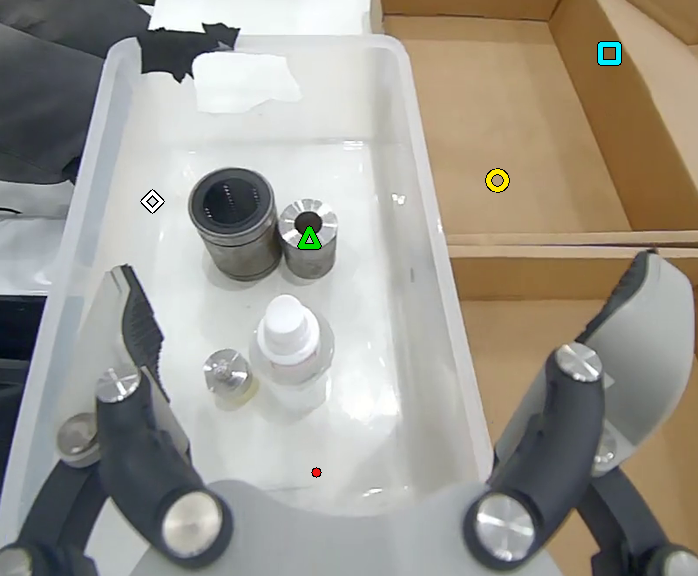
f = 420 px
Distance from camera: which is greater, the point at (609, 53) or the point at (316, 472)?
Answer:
the point at (609, 53)
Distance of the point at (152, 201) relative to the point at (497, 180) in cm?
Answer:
approximately 28.4 centimeters
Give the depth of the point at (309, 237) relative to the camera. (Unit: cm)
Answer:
approximately 26.8 centimeters
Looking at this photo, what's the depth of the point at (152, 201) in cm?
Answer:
approximately 32.7 centimeters
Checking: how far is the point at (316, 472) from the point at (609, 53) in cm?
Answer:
approximately 42.5 centimeters
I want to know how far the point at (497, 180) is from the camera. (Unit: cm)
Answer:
approximately 34.7 centimeters
